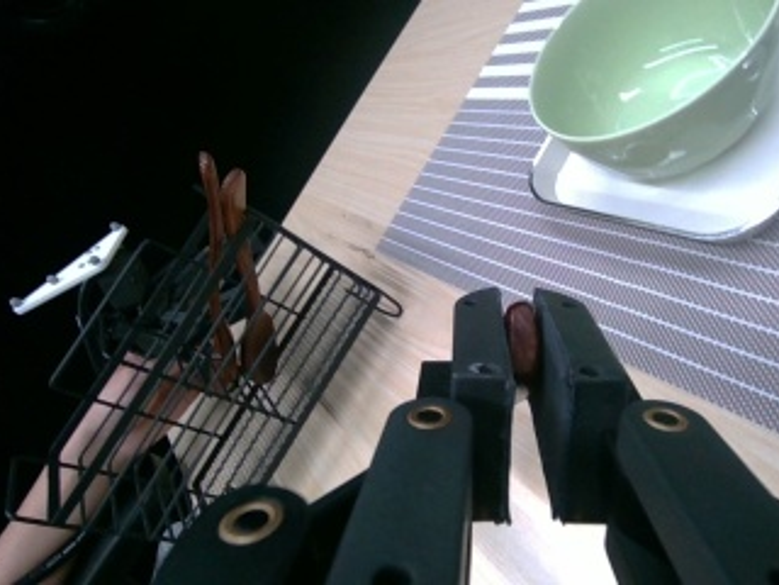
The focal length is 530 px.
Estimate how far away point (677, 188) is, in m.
0.275
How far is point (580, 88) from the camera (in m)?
0.300
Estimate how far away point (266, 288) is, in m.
0.551
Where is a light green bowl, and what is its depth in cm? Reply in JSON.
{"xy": [653, 76], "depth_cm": 30.1}
